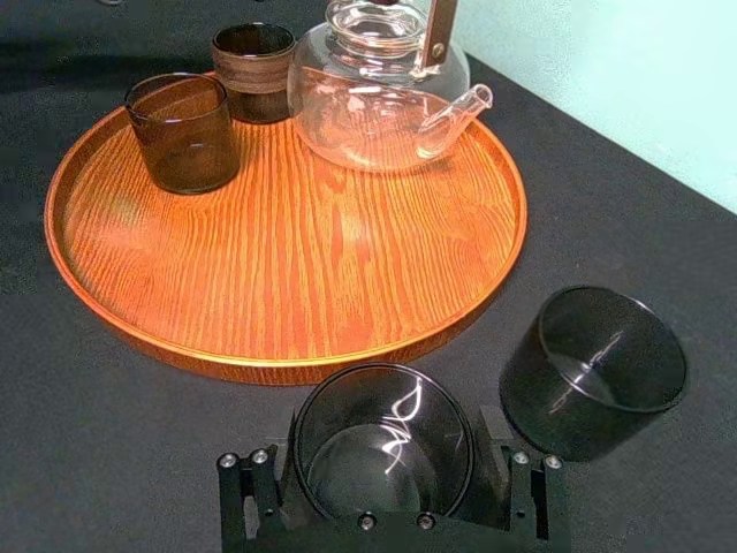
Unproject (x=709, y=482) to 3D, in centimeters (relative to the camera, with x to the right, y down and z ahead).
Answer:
(16.2, 9.5, 21.5)

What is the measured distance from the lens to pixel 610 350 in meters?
0.235

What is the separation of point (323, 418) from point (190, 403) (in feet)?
0.261

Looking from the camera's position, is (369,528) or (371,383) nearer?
(369,528)

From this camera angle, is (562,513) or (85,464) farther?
(85,464)

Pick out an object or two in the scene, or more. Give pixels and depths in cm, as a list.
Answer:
- tray (323,254): 29.4 cm
- teapot (374,105): 31.1 cm
- table (646,229): 33.6 cm

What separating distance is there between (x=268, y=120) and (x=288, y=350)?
23.3 centimetres

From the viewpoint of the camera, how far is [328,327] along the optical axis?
256 millimetres

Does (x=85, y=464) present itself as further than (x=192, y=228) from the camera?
No

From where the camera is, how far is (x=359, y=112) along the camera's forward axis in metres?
0.315

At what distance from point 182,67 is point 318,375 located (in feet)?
1.277

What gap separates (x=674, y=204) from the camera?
358 mm

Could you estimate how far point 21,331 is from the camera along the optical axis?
0.246 metres

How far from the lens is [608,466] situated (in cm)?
21.7

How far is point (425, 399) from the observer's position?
0.622 ft

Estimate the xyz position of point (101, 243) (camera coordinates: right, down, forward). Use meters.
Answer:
(-0.171, -0.025, 0.286)

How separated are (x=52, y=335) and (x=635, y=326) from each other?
0.303 meters

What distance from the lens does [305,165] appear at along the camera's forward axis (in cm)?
35.7
